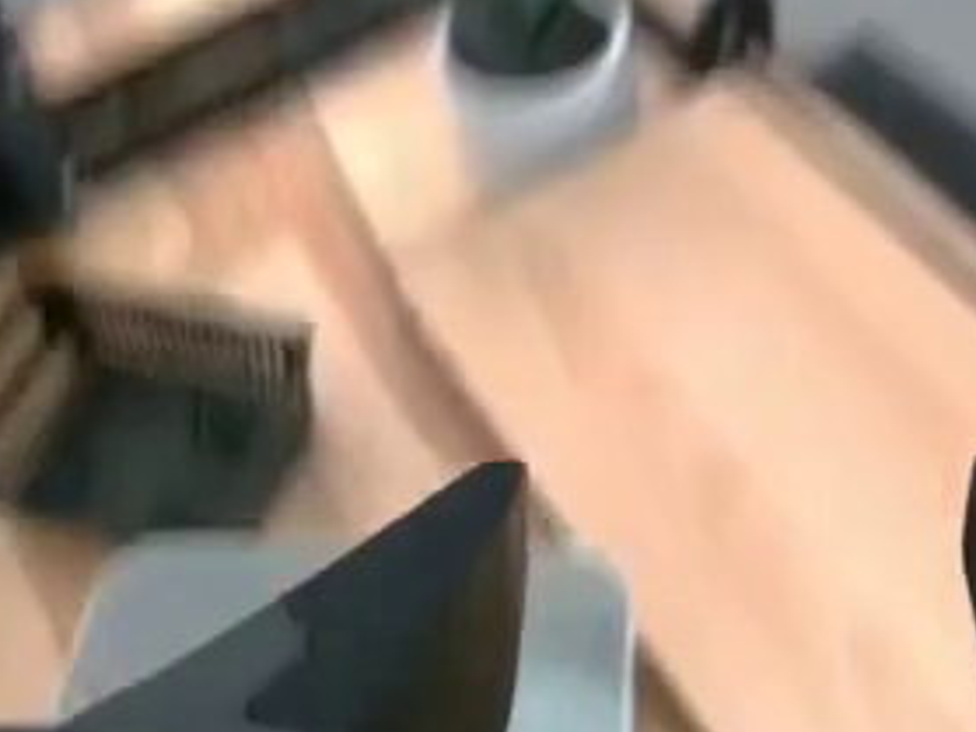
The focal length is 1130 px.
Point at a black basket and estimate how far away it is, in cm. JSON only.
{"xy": [124, 411], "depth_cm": 53.5}
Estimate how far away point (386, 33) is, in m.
0.68
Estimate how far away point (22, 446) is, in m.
0.52
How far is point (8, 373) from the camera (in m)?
0.52
